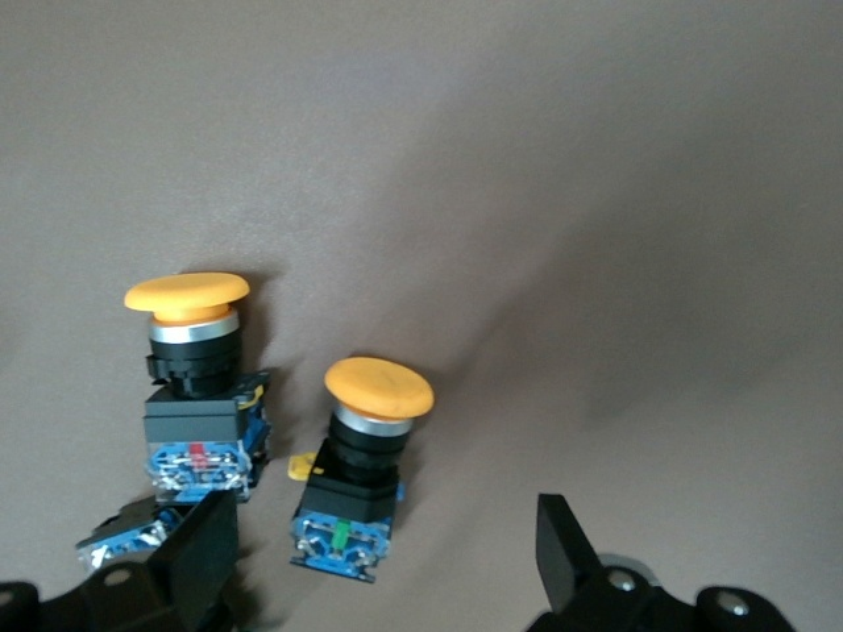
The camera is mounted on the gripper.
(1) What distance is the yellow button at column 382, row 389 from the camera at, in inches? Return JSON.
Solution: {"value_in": 6.8}
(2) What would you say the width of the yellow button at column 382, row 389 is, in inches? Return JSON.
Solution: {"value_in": 1.5}
